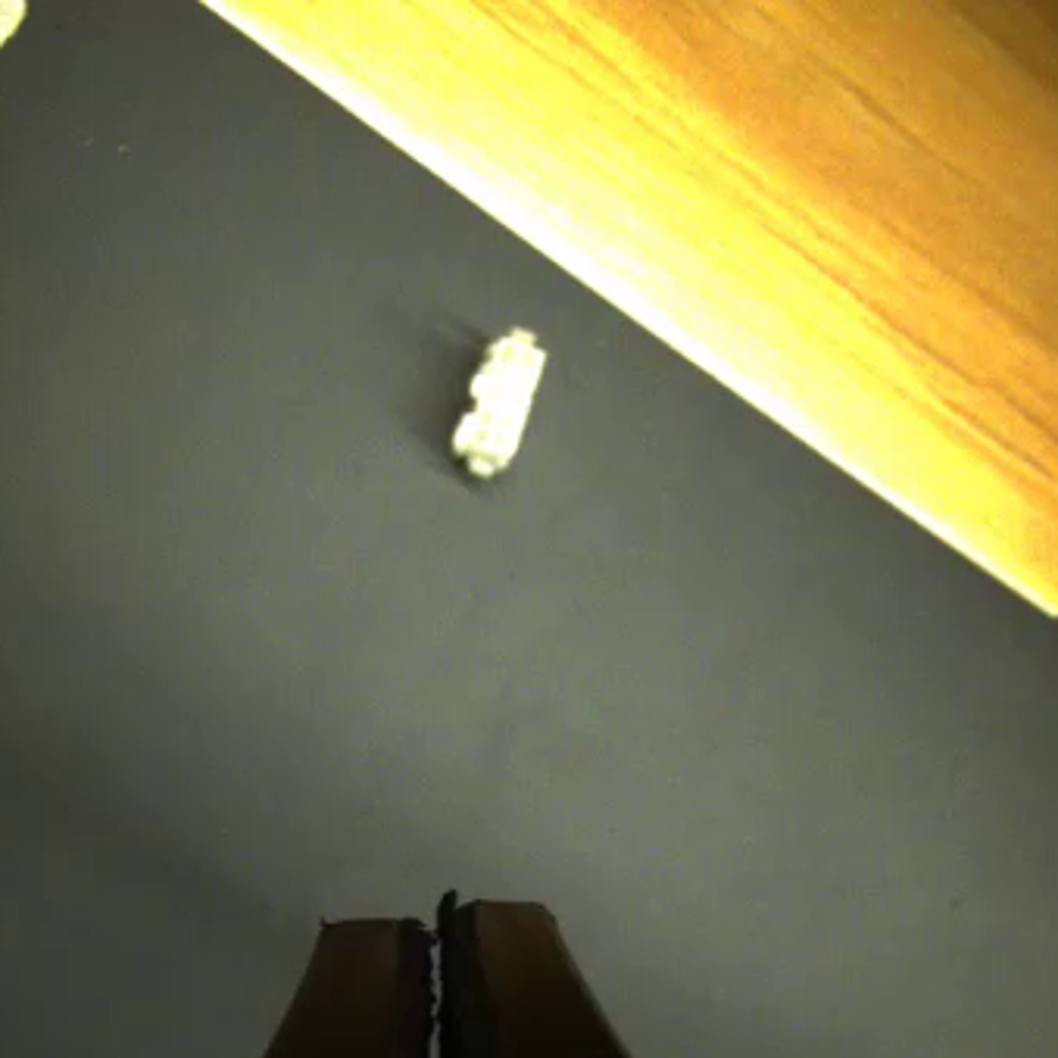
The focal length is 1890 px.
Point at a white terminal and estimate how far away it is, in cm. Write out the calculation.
Location: (513, 372)
Endpoints: (475, 475), (522, 333)
Apparent size = √((522 − 475)² + (475 − 333)²) = 150 px
True size ≈ 2.7 cm
Depth = focal length × true size ÷ apparent size = 1890 × 2.7 ÷ 150 = 34.0 cm
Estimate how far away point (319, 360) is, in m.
0.350
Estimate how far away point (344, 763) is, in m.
0.356
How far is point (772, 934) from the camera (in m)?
0.370
